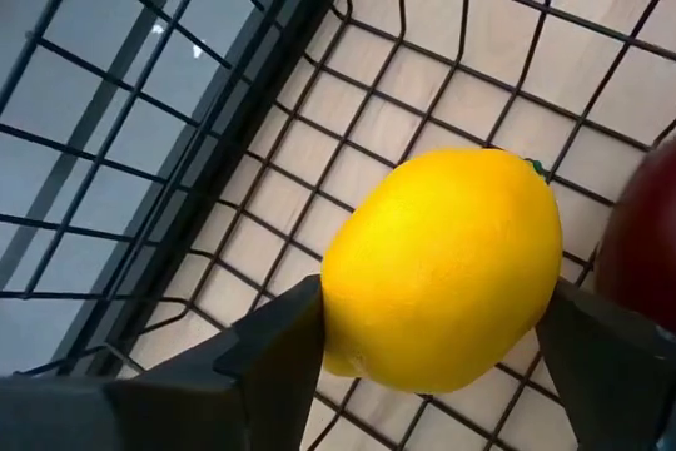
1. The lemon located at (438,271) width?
5.2 centimeters wide.
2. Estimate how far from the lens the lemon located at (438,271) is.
Somewhere near 7.8 centimeters.
